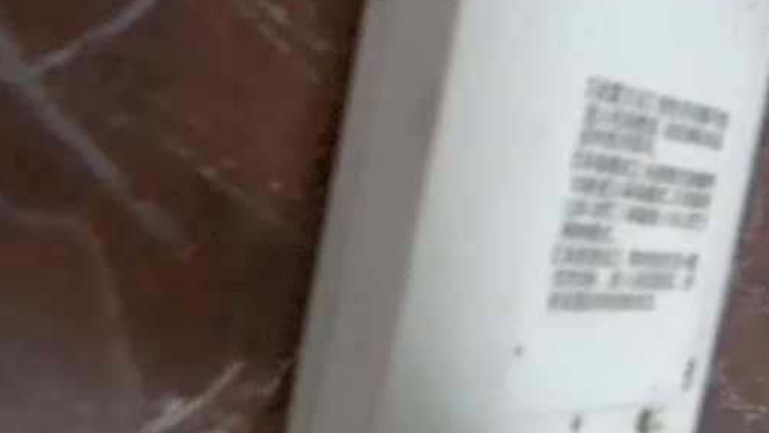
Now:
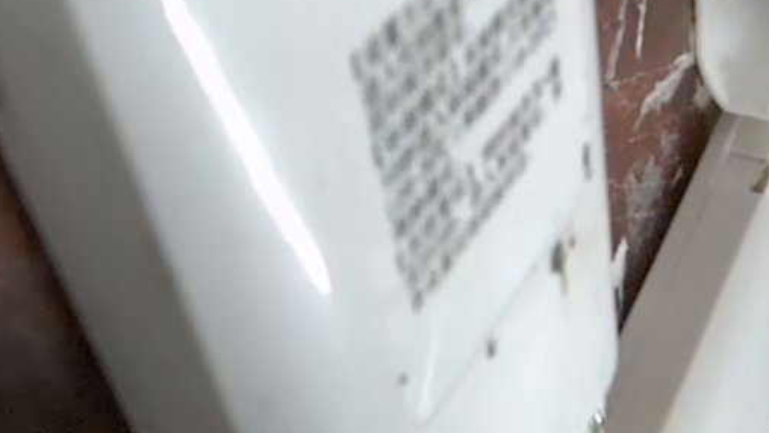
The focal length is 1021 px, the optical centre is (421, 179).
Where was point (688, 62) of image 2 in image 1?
out of view
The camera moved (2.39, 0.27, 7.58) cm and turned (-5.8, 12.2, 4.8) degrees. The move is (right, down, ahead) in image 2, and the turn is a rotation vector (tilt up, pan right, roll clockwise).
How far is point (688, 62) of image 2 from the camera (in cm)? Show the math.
Same point in image 1: out of view, so can't triangulate
Depth ~ 17.1 cm
